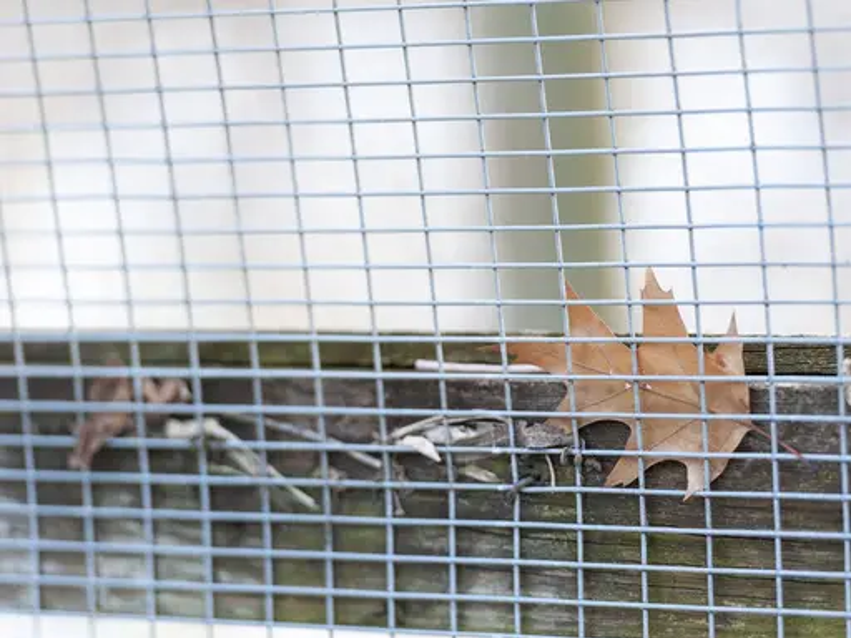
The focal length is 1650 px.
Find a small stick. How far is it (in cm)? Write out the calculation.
Location: (304, 436)
Opposite edges: (226, 412), (379, 461)
Size in the image = √((379 − 226)² + (461 − 412)²) = 161 px
Actual size ≈ 6.1 cm
Distance = focal length × actual size / size in the image = 1650 × 6.1 / 161 = 62.5 cm
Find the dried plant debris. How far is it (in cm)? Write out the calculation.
Location: (652, 391)
Opposite edges: (509, 344), (742, 437)
Size in the image = √((742 − 509)² + (437 − 344)²) = 251 px
Actual size ≈ 8.9 cm
Distance = focal length × actual size / size in the image = 1650 × 8.9 / 251 = 58.5 cm
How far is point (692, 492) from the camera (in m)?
0.58
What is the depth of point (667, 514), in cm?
59.4
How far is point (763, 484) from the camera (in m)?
0.58
